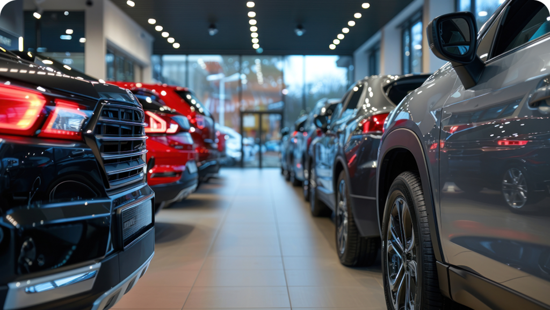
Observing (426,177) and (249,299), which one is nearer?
(426,177)

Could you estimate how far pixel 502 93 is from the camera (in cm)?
142

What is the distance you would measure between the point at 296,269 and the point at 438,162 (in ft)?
7.35

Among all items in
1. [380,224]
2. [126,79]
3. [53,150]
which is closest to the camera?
[53,150]

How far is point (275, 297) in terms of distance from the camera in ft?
10.0

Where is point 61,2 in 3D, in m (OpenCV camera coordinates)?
(-5.69, -4.06, 11.34)

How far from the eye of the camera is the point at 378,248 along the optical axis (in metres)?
3.97

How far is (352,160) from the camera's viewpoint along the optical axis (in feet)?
11.5

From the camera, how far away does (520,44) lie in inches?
64.4

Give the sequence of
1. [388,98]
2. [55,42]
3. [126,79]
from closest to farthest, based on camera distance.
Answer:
[388,98], [55,42], [126,79]

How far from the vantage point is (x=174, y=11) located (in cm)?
1264

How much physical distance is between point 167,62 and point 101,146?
1847cm

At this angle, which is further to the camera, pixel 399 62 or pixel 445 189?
pixel 399 62

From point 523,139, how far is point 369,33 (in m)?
15.3

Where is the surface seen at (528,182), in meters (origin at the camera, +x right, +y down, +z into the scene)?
(0.74, 0.08, 1.24)

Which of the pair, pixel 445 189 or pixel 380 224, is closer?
pixel 445 189

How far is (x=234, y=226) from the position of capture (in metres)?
5.61

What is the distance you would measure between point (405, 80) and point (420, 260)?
96.7 inches

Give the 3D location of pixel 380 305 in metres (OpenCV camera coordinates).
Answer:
(0.71, 1.02, 2.89)

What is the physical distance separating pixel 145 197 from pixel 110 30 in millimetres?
11251

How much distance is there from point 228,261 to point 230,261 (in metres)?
0.02

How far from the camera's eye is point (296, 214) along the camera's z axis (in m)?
6.54

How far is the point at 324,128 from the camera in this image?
4828mm
